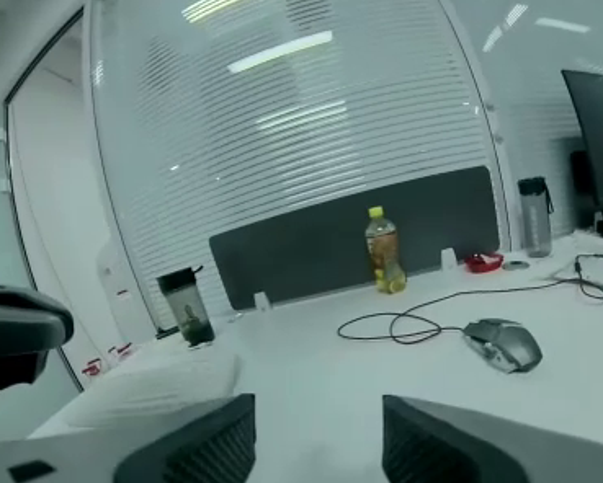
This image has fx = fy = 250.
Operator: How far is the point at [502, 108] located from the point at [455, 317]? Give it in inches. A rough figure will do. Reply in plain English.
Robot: The vector from the point at [502, 108] to the point at [455, 317] has a length of 25 inches.
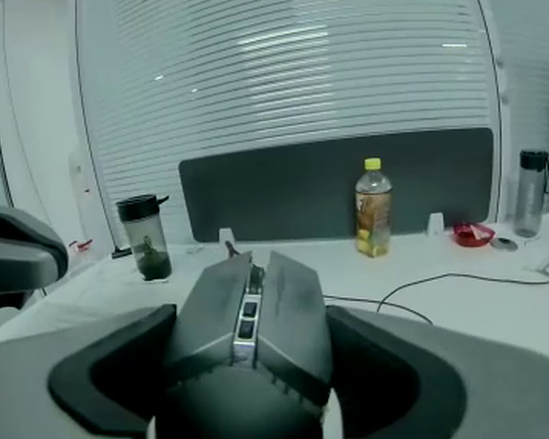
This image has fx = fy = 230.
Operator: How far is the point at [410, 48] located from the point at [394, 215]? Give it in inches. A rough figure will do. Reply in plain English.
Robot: The vector from the point at [410, 48] to the point at [394, 215] has a length of 16 inches.
